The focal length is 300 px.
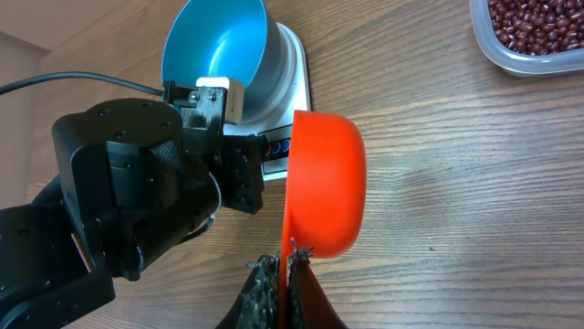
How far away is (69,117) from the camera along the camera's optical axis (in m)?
0.170

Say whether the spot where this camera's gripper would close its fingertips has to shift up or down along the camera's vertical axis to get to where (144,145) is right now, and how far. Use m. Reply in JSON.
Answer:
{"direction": "up", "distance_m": 0.045}

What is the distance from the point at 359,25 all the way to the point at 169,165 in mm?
293

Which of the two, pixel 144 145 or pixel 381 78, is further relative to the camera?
pixel 381 78

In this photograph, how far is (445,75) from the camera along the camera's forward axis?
12.01 inches

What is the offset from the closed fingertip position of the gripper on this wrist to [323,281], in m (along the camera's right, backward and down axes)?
(0.040, -0.250, 0.103)

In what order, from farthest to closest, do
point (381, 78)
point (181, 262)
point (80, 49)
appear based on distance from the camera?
point (80, 49) → point (181, 262) → point (381, 78)

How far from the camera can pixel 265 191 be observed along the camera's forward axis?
0.401 metres

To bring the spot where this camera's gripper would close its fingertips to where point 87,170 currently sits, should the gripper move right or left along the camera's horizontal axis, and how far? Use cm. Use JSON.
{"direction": "left", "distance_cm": 11.2}

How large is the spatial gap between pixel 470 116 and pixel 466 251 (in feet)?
0.427

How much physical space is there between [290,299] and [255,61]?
1.170ft

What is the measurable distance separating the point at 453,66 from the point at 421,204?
14.5 cm

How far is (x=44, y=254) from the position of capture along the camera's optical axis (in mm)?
178

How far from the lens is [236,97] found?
0.279 m

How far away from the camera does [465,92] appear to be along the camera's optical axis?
0.294 metres

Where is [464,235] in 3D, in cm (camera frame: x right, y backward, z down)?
(16.7, -28.0, 6.9)

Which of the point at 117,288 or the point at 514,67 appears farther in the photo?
the point at 117,288

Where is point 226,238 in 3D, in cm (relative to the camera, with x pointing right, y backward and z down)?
(-9.0, -42.5, 10.7)

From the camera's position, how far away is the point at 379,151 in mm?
331

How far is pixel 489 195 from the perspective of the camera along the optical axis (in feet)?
0.897

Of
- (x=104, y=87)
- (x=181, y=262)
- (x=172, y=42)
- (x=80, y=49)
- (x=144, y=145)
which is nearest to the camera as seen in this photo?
(x=144, y=145)

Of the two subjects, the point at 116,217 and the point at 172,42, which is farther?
the point at 172,42

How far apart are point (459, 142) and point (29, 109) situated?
1034mm

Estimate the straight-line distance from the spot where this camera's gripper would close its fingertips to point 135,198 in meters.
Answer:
0.134

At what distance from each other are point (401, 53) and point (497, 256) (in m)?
0.226

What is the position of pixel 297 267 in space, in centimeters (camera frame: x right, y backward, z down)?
(0.2, -8.1, 2.8)

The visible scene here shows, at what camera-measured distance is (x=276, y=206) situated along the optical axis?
390 millimetres
